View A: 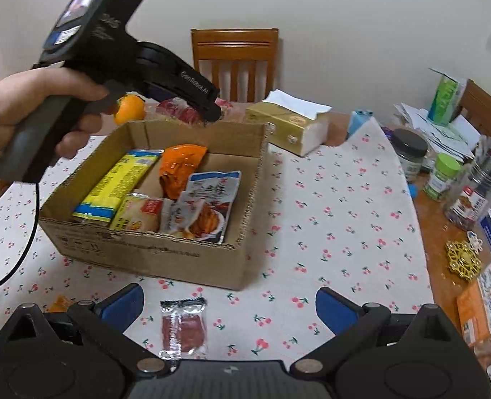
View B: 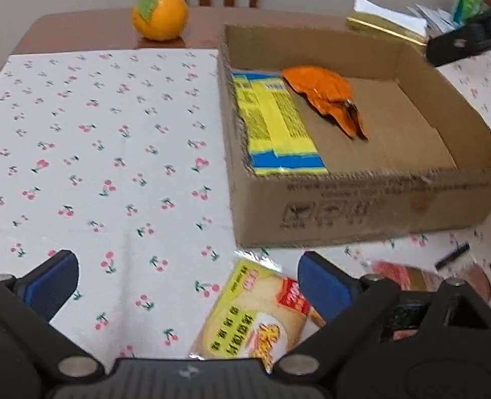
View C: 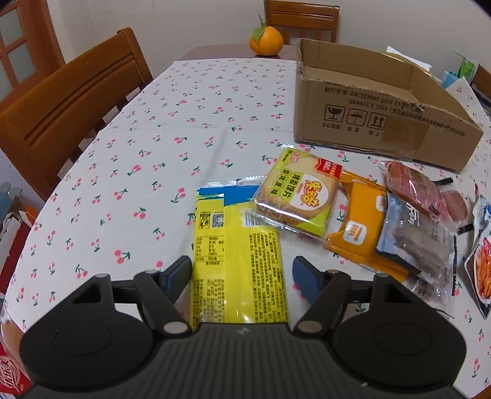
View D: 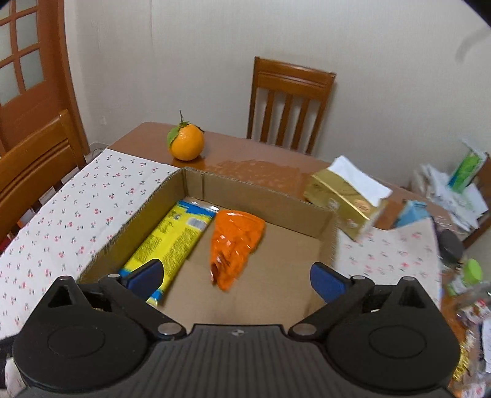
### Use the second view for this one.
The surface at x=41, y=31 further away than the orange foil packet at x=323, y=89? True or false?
True

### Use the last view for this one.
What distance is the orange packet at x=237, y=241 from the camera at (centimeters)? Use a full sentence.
The image puts the orange packet at x=237, y=241 at a depth of 31.2 cm.

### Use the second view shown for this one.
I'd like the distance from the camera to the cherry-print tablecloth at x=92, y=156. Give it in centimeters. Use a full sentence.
The cherry-print tablecloth at x=92, y=156 lies at roughly 32.5 cm from the camera.

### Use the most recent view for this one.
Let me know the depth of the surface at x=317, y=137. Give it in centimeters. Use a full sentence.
From the look of it, the surface at x=317, y=137 is 112.7 cm from the camera.

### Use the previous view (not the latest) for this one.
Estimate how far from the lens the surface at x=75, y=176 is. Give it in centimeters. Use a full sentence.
The camera sees the surface at x=75, y=176 at a depth of 24.1 cm.

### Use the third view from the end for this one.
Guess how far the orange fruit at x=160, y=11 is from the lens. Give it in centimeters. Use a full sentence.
The camera sees the orange fruit at x=160, y=11 at a depth of 45.1 cm.

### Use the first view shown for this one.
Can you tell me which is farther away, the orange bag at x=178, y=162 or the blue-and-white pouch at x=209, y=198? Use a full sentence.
Of the orange bag at x=178, y=162 and the blue-and-white pouch at x=209, y=198, the more remote from the camera is the orange bag.

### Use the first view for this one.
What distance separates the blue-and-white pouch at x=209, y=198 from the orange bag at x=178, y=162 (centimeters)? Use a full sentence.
As the crow flies, the blue-and-white pouch at x=209, y=198 to the orange bag at x=178, y=162 is 9.5 cm.

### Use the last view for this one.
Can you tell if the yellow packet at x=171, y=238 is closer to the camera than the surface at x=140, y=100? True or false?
True

